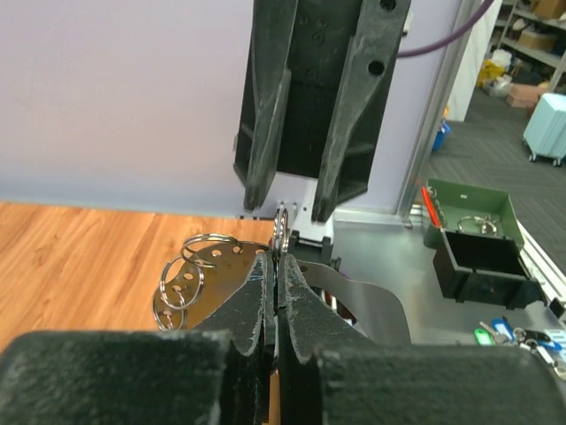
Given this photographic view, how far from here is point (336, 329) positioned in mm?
78

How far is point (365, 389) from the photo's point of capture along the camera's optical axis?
0.103 feet

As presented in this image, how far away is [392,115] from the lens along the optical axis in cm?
77.8

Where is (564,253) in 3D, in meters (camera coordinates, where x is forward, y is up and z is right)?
(2.239, -0.242, 1.657)

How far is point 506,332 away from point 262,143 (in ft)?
2.150

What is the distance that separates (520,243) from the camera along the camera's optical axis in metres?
0.764

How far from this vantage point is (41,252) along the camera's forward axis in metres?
0.701

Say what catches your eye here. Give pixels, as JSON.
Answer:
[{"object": "plate", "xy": [211, 270]}]

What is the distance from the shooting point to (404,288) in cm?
71.0

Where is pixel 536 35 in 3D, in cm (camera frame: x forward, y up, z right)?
(461.7, 213.2, 306.1)

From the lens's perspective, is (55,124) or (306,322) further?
(55,124)

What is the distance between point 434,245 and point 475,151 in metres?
2.920

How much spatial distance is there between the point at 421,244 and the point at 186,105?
572 millimetres

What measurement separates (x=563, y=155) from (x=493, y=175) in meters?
0.795

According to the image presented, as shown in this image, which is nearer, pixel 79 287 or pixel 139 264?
pixel 79 287

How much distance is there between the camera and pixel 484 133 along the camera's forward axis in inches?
146.28

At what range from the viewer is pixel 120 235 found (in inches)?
30.04
